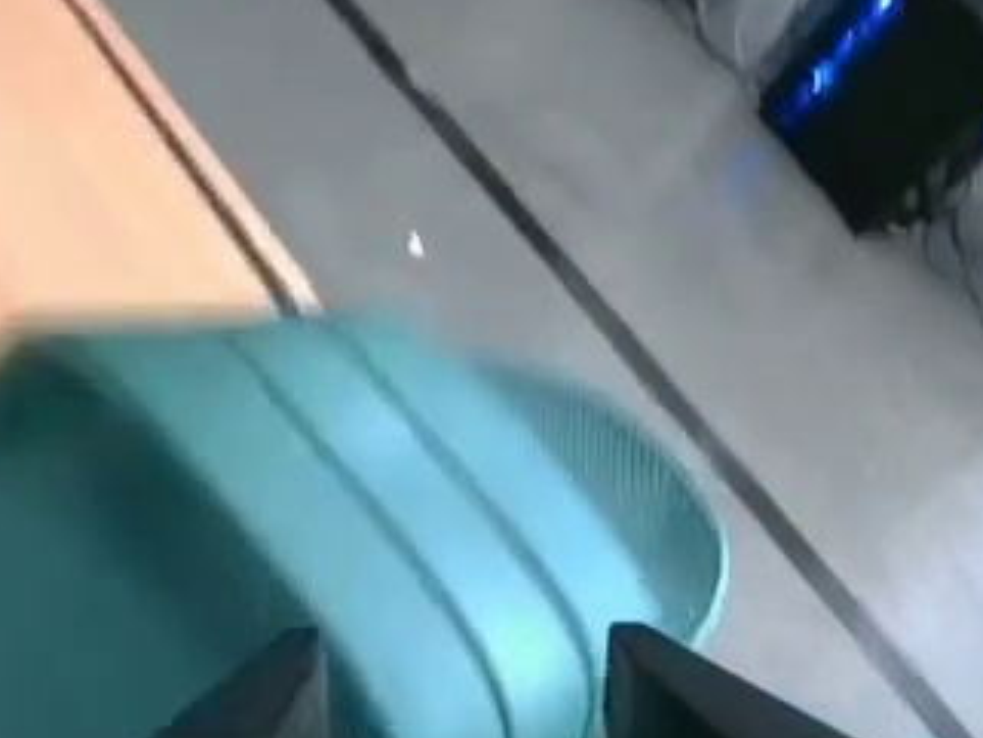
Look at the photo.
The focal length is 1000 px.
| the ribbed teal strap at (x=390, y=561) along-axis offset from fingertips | 2 cm |
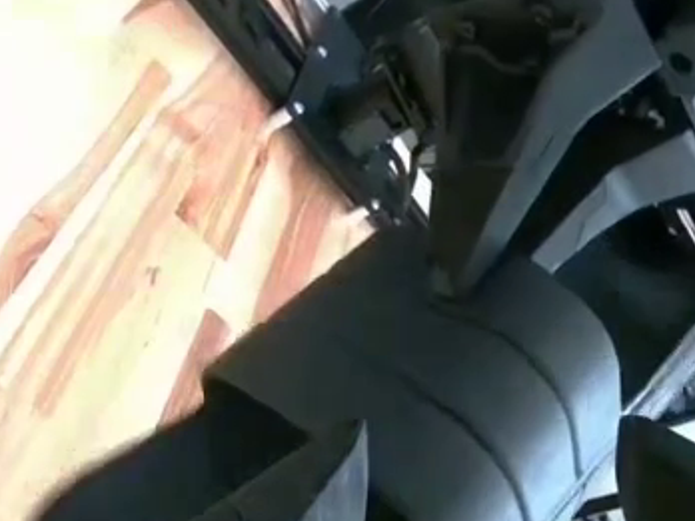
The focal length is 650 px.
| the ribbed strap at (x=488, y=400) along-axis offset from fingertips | 4 cm |
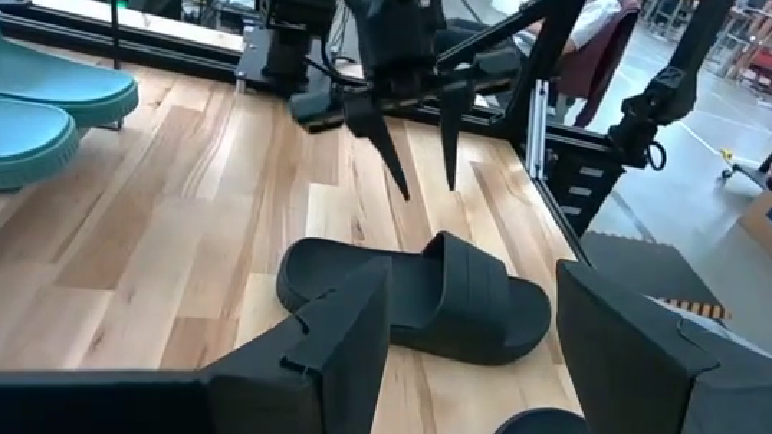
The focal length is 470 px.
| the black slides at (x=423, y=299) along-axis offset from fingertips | 26 cm |
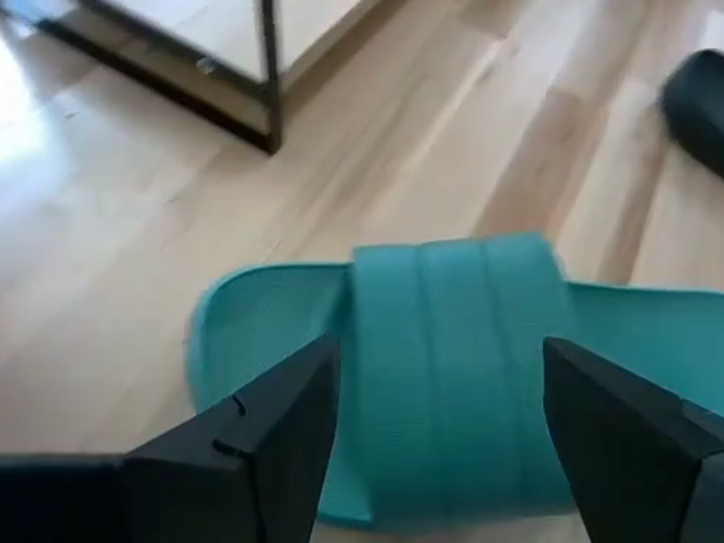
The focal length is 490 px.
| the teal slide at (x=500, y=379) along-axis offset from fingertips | 5 cm |
